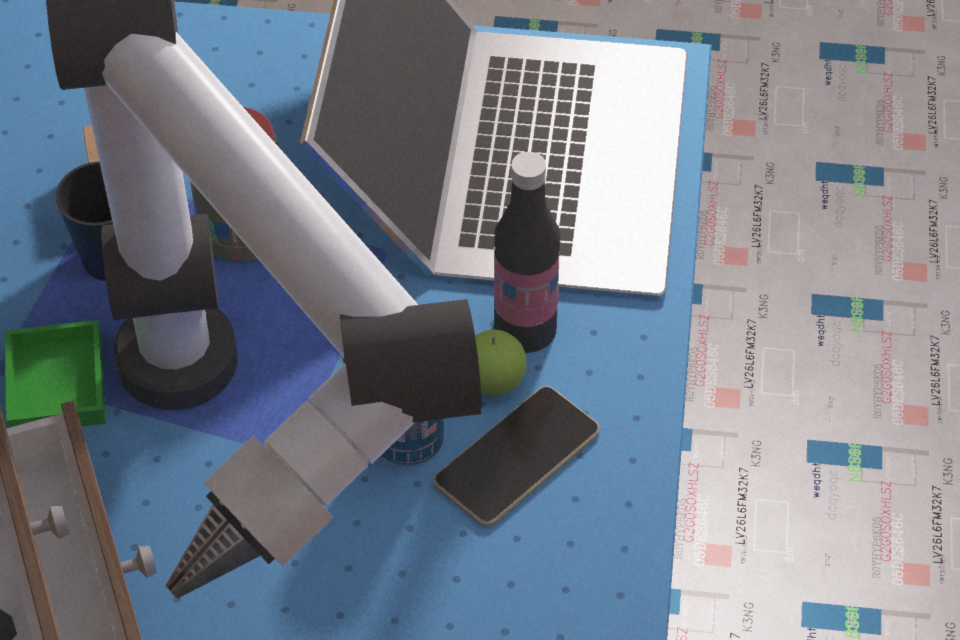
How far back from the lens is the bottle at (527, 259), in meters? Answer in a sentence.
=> The bottle at (527, 259) is at a depth of 2.00 meters.
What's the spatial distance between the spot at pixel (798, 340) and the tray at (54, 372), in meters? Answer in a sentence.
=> The 3D distance between the spot at pixel (798, 340) and the tray at (54, 372) comes to 1.30 meters.
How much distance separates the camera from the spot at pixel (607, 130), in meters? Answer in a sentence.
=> Measured from the camera, the spot at pixel (607, 130) is 2.27 meters away.
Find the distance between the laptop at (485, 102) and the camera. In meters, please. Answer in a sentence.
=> From the lens, the laptop at (485, 102) is about 2.29 meters away.
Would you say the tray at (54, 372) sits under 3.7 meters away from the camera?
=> Yes
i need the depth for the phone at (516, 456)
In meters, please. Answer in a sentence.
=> The z-distance from the camera to the phone at (516, 456) is 2.02 meters.
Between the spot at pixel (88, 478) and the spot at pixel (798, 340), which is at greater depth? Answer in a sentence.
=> Of the two, the spot at pixel (88, 478) and the spot at pixel (798, 340), the farther is the spot at pixel (798, 340).
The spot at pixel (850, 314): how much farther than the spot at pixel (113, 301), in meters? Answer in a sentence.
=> The front-to-back separation from the spot at pixel (113, 301) back to the spot at pixel (850, 314) is 1.16 meters.
